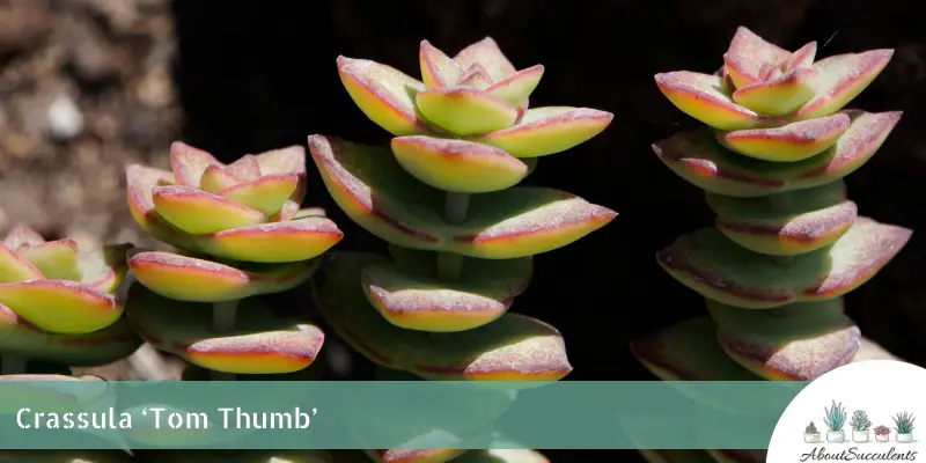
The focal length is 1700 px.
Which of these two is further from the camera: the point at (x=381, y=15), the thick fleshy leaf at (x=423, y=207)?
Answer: The point at (x=381, y=15)
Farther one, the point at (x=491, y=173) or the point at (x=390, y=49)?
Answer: The point at (x=390, y=49)
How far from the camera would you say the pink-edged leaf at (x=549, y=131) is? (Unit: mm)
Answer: Around 87 mm
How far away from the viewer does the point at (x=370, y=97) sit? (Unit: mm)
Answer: Around 88 mm
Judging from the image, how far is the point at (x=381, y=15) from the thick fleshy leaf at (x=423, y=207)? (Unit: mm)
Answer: Around 25 mm
